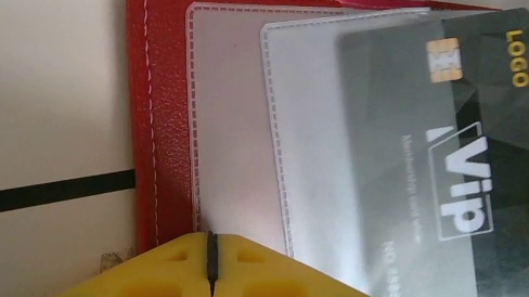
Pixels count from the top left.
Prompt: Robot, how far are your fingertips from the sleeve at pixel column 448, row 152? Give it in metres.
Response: 0.069 metres

